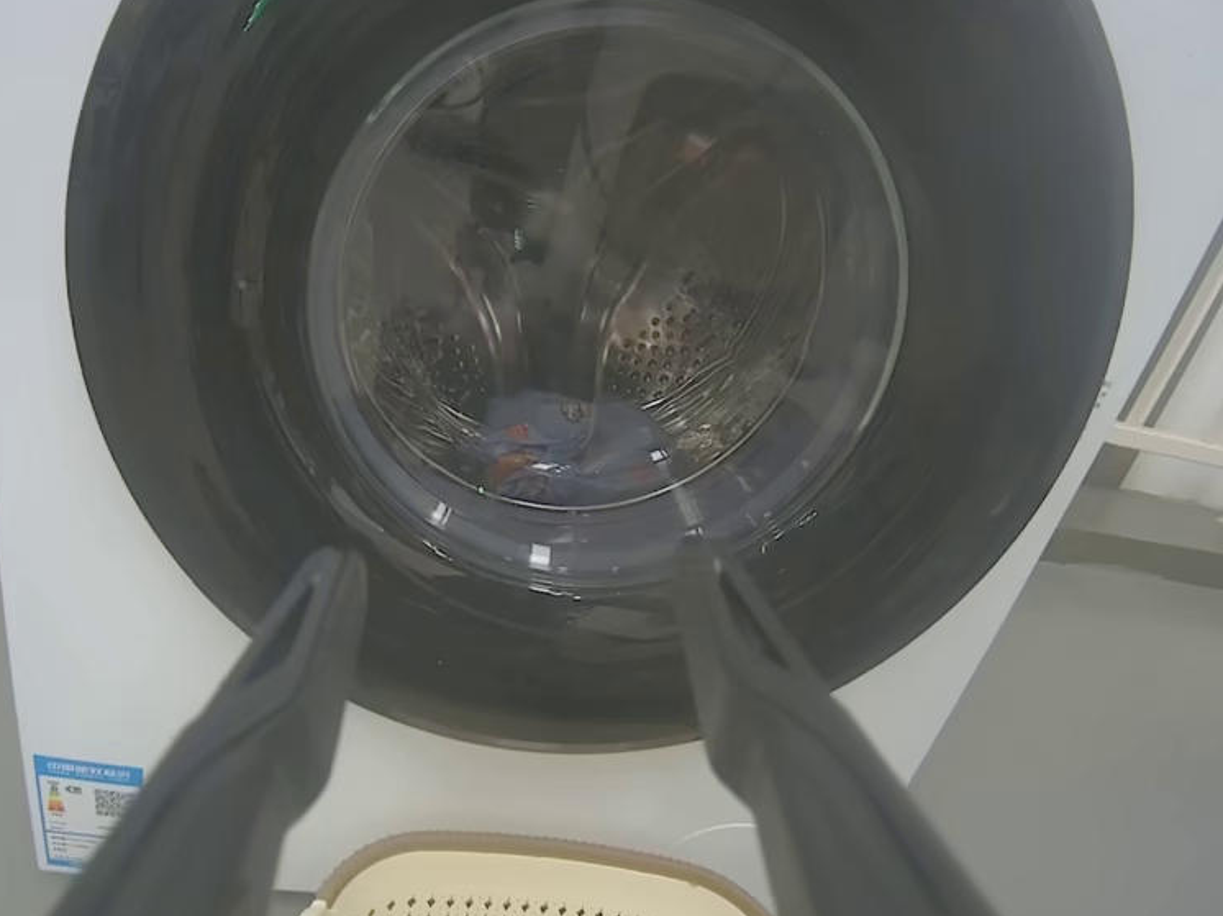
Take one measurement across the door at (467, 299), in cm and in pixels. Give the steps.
Physical size ≈ 47.3 cm
Endpoints: (69, 299), (1122, 299)
Size in pixels = 1122 - 69 = 1053 px
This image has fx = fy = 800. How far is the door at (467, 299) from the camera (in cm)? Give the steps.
Distance from the camera = focal length * physical size / size in pixels = 800 * 47.3 / 1053 = 35.9 cm
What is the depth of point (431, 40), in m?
0.332
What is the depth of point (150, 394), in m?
0.360
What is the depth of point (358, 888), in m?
0.478
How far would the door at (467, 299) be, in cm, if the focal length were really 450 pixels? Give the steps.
Distance from the camera = focal length * physical size / size in pixels = 450 * 47.3 / 1053 = 20.2 cm
